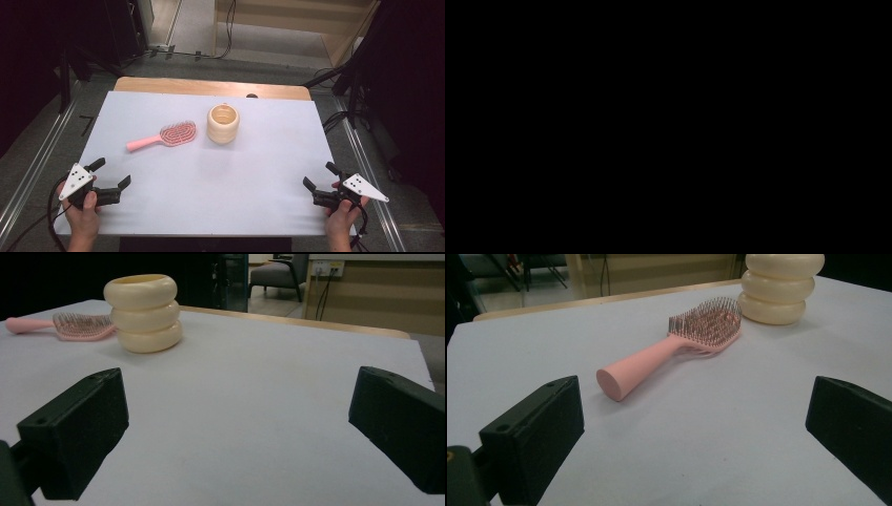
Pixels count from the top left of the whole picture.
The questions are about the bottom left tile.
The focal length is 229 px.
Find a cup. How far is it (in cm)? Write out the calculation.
Pixel: (143, 312)
Opposite edges: (110, 318), (180, 309)
Size in pixels = √((180 − 110)² + (318 − 309)²) = 71 px
True size ≈ 10.1 cm
Distance = focal length × true size / size in pixels = 229 × 10.1 / 71 = 32.6 cm
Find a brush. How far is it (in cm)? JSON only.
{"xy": [68, 326], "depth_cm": 42.3}
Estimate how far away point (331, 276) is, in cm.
132.7
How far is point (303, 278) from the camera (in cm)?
317.1
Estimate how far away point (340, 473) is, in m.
0.16
